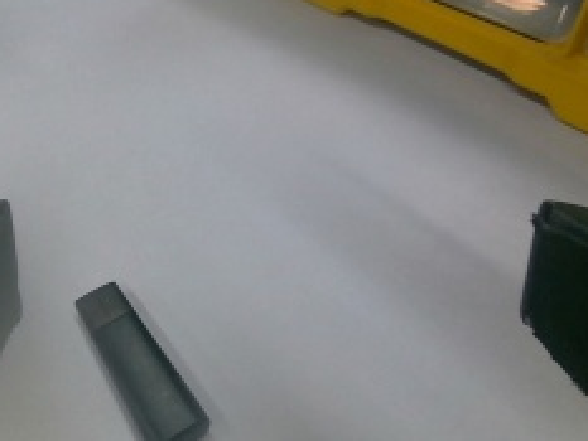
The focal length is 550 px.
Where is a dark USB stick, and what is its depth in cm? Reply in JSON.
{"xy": [160, 404], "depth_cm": 16.0}
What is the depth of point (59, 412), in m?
0.169
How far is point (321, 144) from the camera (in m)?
0.249
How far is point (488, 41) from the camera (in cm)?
26.8
